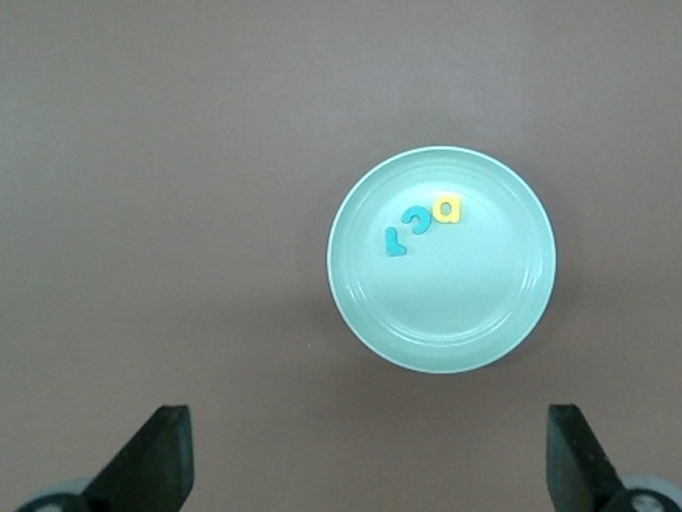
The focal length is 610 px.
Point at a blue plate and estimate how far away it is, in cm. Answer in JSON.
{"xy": [441, 238], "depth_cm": 54.2}
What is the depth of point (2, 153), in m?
0.559
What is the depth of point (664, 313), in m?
0.543
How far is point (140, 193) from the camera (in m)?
0.556
